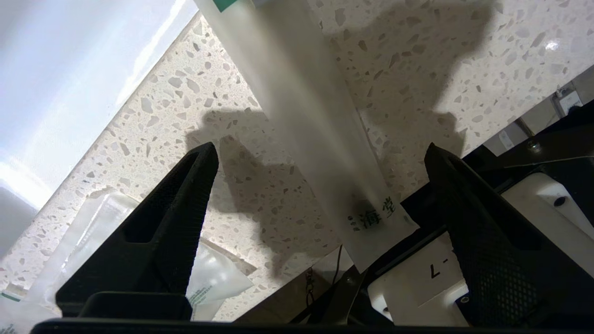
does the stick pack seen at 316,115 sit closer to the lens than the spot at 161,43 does Yes
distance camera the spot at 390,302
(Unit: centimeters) 27.7 centimeters.
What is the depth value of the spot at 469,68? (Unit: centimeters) It's about 12.5 centimeters away.
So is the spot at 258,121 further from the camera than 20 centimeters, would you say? No
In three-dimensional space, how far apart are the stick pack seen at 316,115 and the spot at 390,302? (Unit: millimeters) 225 millimeters
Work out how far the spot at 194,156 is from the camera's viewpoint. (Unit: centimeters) 11.2 centimeters.
